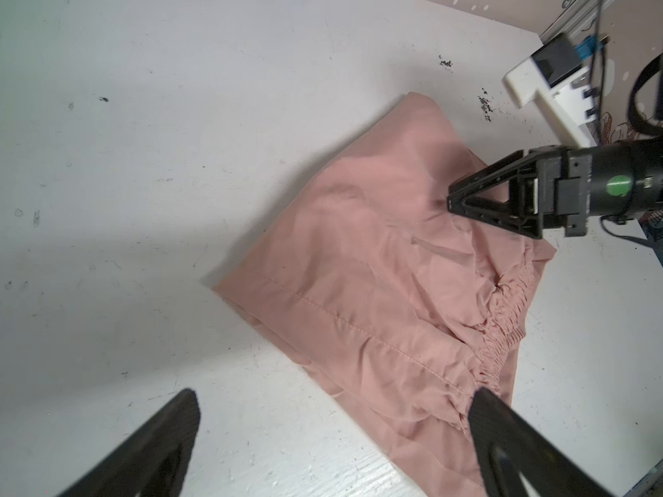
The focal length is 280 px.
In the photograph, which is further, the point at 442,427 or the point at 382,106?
the point at 382,106

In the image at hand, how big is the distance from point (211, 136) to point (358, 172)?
0.144 metres

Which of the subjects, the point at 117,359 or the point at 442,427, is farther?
the point at 442,427

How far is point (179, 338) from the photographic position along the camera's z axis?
0.207 metres

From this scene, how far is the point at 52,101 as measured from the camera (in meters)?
0.226

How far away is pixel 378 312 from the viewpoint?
0.778ft

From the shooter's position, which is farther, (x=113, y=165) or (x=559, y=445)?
(x=559, y=445)

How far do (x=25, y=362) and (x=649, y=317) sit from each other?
0.714 m

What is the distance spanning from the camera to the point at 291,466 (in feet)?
0.678

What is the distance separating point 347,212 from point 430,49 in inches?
14.20

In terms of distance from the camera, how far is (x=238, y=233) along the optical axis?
24.5 centimetres

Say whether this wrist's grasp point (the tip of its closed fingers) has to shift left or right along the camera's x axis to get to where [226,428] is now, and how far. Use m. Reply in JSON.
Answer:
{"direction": "left", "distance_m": 0.074}

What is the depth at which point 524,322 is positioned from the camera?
31.4cm

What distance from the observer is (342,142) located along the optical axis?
1.042 ft

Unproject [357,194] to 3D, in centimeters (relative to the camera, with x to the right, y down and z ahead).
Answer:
(2.5, -4.9, 26.6)

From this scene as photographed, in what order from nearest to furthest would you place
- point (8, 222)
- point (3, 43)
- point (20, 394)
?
1. point (20, 394)
2. point (8, 222)
3. point (3, 43)

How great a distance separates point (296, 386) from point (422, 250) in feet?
0.530

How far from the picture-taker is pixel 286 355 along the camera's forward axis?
22.6cm

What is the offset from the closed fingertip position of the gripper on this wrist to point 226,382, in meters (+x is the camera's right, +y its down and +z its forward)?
(-0.077, 0.043, 0.114)

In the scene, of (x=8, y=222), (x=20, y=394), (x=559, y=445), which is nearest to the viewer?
(x=20, y=394)

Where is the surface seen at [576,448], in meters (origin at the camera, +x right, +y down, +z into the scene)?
(0.259, 0.198, 0.299)

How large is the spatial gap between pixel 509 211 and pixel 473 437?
21.5cm

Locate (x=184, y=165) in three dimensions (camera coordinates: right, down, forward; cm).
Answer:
(-13.0, -7.0, 24.7)

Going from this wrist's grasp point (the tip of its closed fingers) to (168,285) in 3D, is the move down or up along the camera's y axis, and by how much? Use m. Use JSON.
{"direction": "up", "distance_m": 0.023}

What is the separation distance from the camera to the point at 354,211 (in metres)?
0.256

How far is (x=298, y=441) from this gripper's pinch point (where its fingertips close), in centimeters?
14.9

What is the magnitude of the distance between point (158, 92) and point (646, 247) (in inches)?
29.75
